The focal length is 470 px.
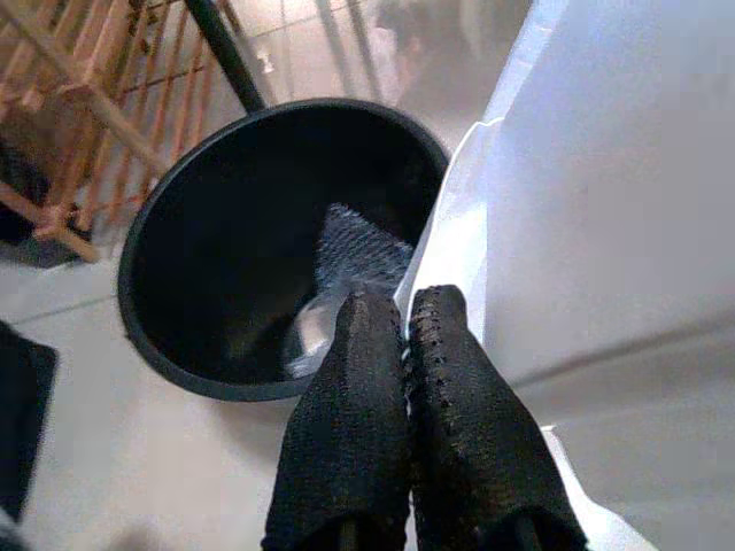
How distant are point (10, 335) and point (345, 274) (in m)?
0.51

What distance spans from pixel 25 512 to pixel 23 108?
448 millimetres

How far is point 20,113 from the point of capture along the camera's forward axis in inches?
19.89

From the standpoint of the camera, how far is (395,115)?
0.33 meters

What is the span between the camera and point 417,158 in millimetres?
320

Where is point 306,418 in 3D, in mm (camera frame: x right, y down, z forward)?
(-9, 20, 63)

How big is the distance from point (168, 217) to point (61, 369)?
382 millimetres

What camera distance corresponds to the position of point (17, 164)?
632mm

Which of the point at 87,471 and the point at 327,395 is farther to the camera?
the point at 87,471

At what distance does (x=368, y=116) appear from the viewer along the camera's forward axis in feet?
1.13

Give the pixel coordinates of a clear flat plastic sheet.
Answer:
(598, 208)

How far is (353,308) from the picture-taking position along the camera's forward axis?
3.29 inches

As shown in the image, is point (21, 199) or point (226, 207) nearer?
point (226, 207)

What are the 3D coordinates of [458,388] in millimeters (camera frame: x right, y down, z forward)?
(13, 16, 65)

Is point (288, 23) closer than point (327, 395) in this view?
No

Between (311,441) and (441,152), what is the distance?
10.47 inches

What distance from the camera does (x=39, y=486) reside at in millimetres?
535

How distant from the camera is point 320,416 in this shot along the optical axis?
0.203ft
